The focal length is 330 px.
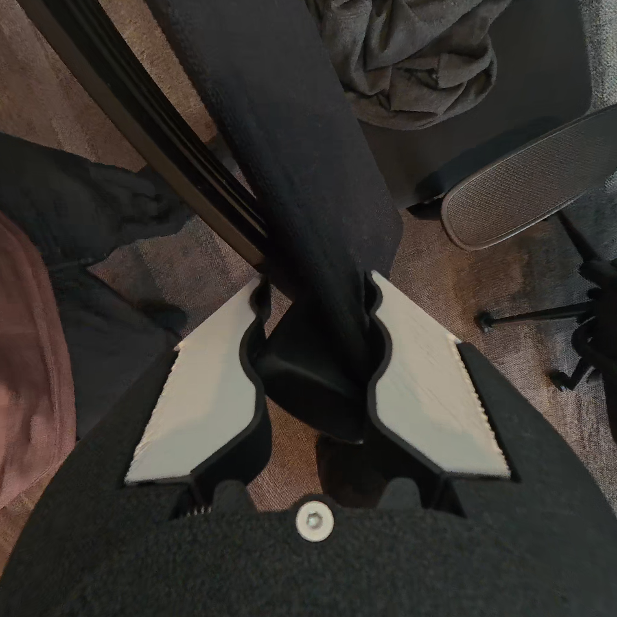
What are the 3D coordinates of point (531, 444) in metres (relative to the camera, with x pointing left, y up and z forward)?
(-0.046, -0.028, 0.066)

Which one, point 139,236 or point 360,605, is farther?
point 139,236

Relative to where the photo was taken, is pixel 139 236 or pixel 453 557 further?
pixel 139 236

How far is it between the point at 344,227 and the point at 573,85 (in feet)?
2.069

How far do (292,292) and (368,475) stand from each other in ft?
3.207

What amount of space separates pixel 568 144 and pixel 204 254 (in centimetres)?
96.4

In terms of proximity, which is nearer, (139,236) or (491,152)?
(491,152)

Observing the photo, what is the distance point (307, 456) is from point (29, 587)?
1412mm

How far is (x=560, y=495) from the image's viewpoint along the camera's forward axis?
0.189 ft

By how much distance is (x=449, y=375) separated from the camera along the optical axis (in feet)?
0.275

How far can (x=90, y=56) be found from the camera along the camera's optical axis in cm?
8.9

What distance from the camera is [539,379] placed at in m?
1.194

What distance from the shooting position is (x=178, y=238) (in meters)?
1.078

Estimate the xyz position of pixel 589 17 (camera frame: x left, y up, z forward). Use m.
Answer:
(-0.746, 0.772, 0.857)

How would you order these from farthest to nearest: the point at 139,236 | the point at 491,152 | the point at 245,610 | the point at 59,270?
1. the point at 139,236
2. the point at 491,152
3. the point at 59,270
4. the point at 245,610

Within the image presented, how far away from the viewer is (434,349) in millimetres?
92

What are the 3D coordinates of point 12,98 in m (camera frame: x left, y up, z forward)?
(0.846, 0.601, 0.969)

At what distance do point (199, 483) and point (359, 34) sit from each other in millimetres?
533

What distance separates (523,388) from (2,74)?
1.943 m

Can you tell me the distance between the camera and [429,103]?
48.5 cm

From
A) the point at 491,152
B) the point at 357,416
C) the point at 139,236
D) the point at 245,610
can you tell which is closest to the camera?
the point at 245,610

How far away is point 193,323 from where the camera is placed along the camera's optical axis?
3.843 feet

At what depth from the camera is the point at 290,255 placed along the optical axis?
107 mm
